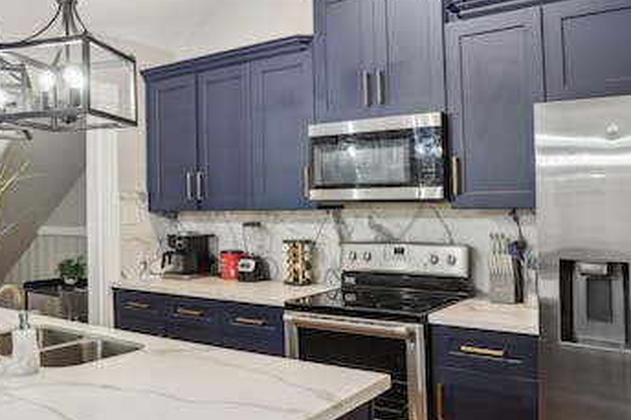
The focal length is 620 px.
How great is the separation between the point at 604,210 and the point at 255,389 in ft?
4.65

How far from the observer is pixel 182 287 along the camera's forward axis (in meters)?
3.59

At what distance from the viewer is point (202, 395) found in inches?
60.6

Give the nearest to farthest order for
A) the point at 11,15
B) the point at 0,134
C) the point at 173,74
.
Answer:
the point at 0,134 → the point at 11,15 → the point at 173,74

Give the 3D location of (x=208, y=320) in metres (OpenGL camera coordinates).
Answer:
(-0.60, -0.61, -3.39)

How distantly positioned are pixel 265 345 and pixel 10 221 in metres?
3.30

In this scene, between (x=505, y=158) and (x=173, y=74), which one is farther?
(x=173, y=74)

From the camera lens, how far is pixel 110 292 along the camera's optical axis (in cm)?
380

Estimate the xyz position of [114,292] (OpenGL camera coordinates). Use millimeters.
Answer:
(-1275, -522, -3798)

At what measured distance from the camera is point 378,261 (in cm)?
344

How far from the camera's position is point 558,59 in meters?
2.69

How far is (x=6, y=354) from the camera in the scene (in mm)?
2202

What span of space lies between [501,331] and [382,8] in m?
1.63

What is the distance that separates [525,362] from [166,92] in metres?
2.73

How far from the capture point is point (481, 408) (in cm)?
263

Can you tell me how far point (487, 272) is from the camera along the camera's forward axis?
3.20 metres

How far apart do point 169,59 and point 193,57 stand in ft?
1.09

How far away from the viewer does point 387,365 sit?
2804 millimetres

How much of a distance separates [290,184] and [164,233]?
1213 mm

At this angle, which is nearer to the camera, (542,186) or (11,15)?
(542,186)

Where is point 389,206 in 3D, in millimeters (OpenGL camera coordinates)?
(399, 21, -3466)

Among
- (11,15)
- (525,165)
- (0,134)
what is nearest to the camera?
(0,134)
